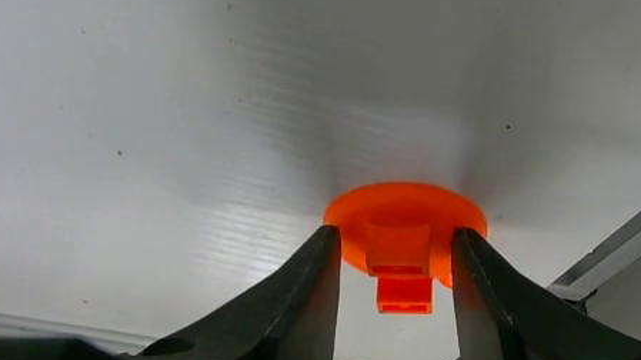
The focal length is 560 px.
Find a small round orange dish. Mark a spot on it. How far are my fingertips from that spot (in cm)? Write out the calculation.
Where the fingertips would meet: at (393, 239), depth: about 14.9 cm
Small round orange dish: at (396, 227), depth: about 14.3 cm
Forward = object depth - fingertip depth = 14.3 - 14.9 = -0.6 cm
Right of the fingertips: about 0.1 cm
Down from the fingertips: about -0.4 cm
Total distance = sqrt(forward^2 + right^2 + down^2) = sqrt((-0.6)^2 + 0.1^2 + (-0.4)^2) = 0.7 cm
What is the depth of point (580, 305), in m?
0.26
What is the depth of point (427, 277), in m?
0.15
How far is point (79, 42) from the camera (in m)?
0.11
